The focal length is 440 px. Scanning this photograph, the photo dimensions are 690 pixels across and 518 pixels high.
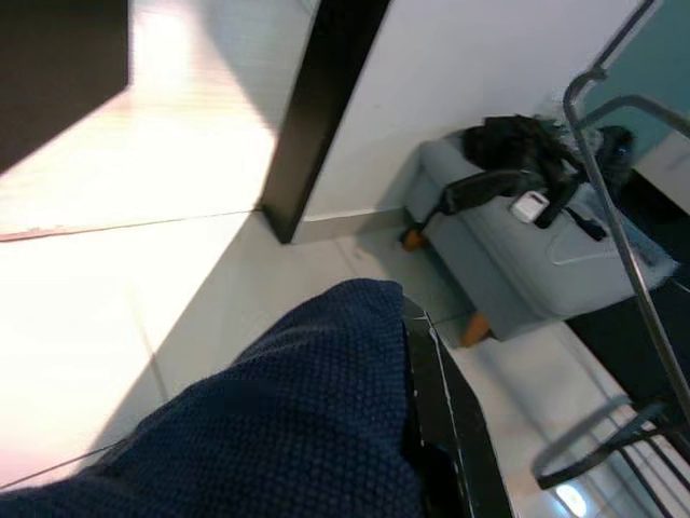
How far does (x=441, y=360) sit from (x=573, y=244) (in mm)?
1068

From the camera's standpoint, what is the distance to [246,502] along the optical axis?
0.056m

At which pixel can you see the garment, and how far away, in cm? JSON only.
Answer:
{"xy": [270, 431], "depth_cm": 6.2}

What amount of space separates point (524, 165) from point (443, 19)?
37.4 cm

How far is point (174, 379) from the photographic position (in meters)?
0.883

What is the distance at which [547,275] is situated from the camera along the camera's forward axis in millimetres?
922

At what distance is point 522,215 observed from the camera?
99.5cm

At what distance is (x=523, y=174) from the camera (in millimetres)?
1015

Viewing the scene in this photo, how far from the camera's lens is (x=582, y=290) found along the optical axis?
3.062 feet

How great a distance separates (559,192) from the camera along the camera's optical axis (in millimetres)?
1082

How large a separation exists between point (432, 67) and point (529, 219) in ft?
1.297

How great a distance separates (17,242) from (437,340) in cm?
111.2

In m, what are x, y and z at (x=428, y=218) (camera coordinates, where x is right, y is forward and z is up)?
(0.201, 1.105, 0.099)

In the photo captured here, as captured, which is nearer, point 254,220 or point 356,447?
point 356,447

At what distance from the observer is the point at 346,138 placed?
98.3 cm

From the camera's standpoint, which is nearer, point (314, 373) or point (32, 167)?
point (314, 373)

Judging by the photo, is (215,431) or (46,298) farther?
(46,298)

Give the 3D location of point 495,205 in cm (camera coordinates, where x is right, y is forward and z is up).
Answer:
(33.7, 100.9, 12.0)
